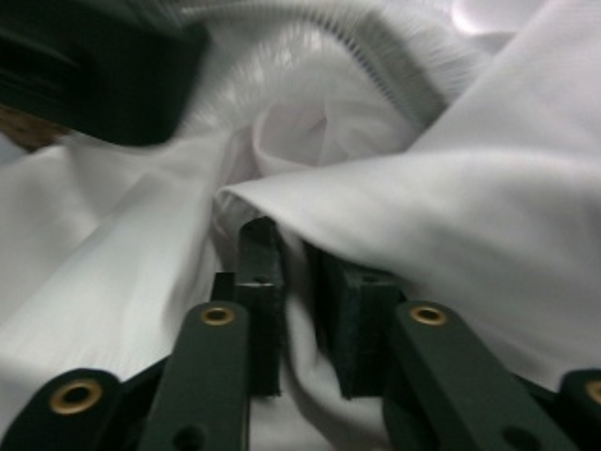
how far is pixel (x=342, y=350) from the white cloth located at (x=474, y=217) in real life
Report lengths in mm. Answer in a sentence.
The distance of the white cloth located at (x=474, y=217) from pixel (x=342, y=350) is about 37 mm.
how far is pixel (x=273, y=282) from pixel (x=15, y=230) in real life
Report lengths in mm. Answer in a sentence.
The distance of pixel (x=15, y=230) from pixel (x=273, y=282) is about 169 mm.
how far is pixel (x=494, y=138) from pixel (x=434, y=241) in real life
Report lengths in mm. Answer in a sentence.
The distance of pixel (x=434, y=241) from pixel (x=494, y=138) is about 28 mm.
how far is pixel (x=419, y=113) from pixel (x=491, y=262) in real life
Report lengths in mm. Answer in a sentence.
The distance of pixel (x=491, y=262) from pixel (x=419, y=113) is about 37 mm.
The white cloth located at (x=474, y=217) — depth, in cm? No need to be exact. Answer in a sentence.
The white cloth located at (x=474, y=217) lies at roughly 8 cm from the camera.
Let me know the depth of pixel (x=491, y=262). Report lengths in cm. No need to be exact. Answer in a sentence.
The distance between the lens and pixel (x=491, y=262) is 9 cm.
